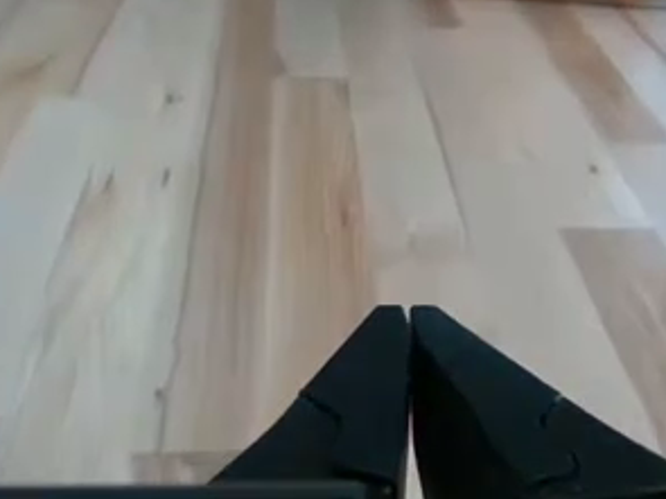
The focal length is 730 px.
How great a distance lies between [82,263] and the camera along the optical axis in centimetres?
31.7

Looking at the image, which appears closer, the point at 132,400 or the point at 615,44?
the point at 132,400

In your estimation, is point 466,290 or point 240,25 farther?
point 240,25

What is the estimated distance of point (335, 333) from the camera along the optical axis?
0.954 ft

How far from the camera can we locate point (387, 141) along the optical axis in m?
0.404

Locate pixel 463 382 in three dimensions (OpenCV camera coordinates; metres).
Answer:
(0.014, 0.014, 0.079)

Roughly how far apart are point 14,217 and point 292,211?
12.9cm

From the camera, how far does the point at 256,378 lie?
272 mm

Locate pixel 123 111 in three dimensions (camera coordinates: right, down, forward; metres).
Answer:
(-0.120, -0.079, 0.414)

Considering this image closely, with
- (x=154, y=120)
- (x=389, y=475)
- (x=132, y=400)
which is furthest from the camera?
(x=154, y=120)

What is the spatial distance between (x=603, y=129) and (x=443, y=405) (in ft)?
1.255

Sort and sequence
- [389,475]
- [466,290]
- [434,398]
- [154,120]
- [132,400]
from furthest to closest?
[154,120], [466,290], [132,400], [434,398], [389,475]

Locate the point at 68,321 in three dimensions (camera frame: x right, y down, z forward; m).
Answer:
(-0.104, 0.028, 0.290)

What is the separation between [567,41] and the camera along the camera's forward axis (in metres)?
0.524

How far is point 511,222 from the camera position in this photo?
0.352 metres

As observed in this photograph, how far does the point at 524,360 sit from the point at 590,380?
2.5 centimetres

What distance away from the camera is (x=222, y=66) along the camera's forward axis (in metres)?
0.463

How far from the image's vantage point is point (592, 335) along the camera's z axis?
296mm

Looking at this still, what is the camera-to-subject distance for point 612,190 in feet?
1.236

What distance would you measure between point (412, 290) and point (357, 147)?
11.3 cm

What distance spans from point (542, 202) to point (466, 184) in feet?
0.129

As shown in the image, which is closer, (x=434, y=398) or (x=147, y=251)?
(x=434, y=398)

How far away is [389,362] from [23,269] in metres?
0.265
